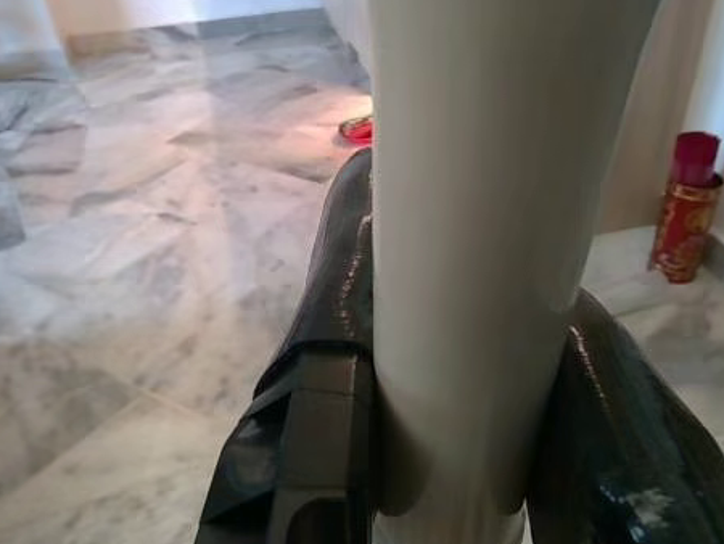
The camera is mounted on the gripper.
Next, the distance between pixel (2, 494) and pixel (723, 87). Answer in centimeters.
about 140 cm
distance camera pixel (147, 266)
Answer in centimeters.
about 145 cm
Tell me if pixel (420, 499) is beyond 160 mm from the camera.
nope
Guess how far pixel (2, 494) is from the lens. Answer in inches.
about 40 in
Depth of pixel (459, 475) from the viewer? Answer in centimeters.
about 7 cm
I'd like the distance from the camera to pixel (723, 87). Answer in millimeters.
about 1188 mm
